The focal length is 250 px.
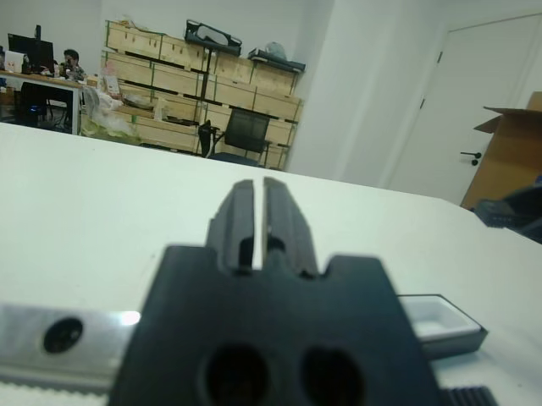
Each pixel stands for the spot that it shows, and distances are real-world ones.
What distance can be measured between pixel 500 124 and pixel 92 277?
2.35 m

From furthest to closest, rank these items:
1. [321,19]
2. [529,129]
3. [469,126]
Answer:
[321,19]
[469,126]
[529,129]

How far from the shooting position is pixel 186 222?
298mm

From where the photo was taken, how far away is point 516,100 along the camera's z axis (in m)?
1.72

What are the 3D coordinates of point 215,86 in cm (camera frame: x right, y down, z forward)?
(-42.8, -124.1, 263.2)

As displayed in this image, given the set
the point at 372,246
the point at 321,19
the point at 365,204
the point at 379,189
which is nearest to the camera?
the point at 372,246

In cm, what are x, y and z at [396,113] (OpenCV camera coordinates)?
(152.9, -98.7, 271.5)

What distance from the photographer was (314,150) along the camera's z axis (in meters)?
2.78

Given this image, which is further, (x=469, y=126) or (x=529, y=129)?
(x=469, y=126)

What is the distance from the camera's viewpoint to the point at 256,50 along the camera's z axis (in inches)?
103.75

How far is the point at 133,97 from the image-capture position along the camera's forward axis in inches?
100.61

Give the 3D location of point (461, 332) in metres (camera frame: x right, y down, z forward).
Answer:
(0.162, 0.101, 0.193)

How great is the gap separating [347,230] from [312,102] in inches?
99.79

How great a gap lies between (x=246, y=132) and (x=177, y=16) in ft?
5.28

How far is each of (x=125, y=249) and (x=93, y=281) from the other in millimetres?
46

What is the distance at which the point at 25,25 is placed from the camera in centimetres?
267.1

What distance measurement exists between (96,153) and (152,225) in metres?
0.31

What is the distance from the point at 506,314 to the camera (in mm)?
265

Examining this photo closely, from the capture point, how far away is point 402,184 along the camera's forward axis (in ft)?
8.69

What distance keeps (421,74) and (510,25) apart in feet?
2.73

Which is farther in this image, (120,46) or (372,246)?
(120,46)

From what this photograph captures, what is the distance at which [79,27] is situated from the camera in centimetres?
275.1

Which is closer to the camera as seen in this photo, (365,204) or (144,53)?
(365,204)
